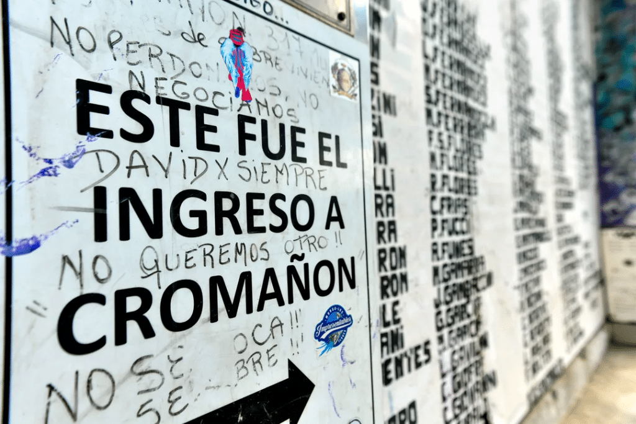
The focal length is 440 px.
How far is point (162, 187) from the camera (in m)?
0.433
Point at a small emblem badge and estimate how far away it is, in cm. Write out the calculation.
Position in the image: (333, 328)
Edges: (320, 355), (343, 308)
Size in pixels = sqrt((343 - 320)^2 + (355 - 308)^2) = 52 px
True size: about 7.0 cm
Distance from the camera = focal length * true size / size in pixels = 440 * 7.0 / 52 = 59.2 cm
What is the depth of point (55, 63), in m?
0.380
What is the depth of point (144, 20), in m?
0.431
